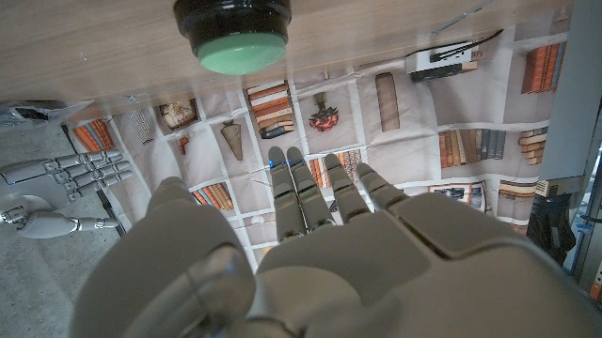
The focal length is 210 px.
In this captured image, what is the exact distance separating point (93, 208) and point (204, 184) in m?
0.547

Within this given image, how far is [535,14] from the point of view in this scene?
0.379 metres

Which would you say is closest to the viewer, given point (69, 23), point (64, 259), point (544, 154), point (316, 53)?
point (69, 23)

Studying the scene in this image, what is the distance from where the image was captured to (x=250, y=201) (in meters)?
0.819

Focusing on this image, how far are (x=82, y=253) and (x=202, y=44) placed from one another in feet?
3.902

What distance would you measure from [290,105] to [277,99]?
1.83 inches

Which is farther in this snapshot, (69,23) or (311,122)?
(311,122)

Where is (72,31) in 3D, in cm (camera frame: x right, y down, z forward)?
(-15.8, -9.3, 14.8)

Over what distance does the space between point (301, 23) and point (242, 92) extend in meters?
0.527

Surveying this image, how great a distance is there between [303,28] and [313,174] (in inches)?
21.32

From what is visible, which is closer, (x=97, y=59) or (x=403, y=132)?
(x=97, y=59)

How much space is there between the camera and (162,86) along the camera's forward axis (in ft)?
1.336

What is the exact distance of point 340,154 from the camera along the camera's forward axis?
713 millimetres

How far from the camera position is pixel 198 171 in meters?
0.802

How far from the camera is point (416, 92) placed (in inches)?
24.62

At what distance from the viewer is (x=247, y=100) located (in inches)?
27.62

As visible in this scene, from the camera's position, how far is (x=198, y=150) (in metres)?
0.773

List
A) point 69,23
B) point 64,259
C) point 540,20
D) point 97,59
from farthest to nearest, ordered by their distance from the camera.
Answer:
point 64,259 > point 540,20 > point 97,59 > point 69,23

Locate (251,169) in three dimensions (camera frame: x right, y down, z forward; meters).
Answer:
(-0.166, -0.017, 0.777)

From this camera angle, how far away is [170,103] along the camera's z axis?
719 mm

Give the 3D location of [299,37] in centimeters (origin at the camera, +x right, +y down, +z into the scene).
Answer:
(0.4, -15.4, 25.5)

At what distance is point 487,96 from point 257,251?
0.928m

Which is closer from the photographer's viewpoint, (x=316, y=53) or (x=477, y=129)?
(x=316, y=53)
